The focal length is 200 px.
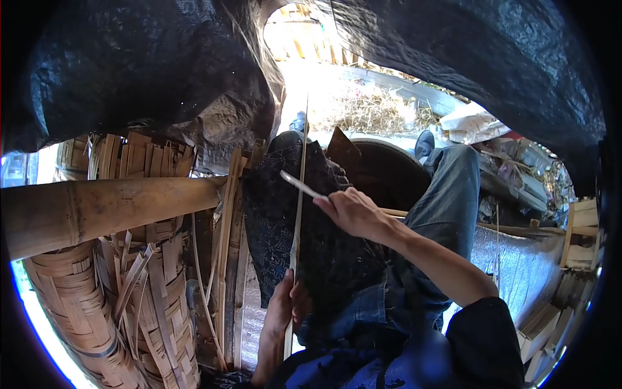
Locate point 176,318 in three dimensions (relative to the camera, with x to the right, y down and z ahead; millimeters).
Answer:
(-375, 377, 381)

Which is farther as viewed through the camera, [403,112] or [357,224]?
[403,112]

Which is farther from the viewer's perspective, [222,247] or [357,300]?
[222,247]

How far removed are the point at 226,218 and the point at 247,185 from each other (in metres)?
0.147

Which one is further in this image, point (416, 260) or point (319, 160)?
point (319, 160)

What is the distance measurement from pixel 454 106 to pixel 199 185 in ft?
4.290

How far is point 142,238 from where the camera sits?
0.309 meters

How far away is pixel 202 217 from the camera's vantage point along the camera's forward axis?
0.561m

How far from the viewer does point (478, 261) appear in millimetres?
393

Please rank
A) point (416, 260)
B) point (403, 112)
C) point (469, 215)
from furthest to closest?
point (403, 112)
point (469, 215)
point (416, 260)

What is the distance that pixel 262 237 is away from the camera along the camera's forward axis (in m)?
0.373

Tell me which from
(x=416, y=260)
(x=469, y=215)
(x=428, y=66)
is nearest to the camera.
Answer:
(x=416, y=260)

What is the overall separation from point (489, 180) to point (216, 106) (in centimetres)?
143.0

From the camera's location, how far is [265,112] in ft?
1.868

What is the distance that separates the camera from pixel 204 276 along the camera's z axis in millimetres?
540

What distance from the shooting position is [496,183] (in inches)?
31.16

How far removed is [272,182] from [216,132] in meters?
0.437

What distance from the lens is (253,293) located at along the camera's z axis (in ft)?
1.677

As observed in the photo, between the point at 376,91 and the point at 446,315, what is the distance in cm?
108.0

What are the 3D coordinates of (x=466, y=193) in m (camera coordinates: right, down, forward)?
(0.345, 0.014, 0.329)

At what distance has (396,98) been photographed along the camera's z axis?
95.2 cm

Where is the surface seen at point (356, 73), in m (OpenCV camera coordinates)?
(0.275, -0.629, 0.962)

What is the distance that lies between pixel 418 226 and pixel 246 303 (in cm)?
52.3
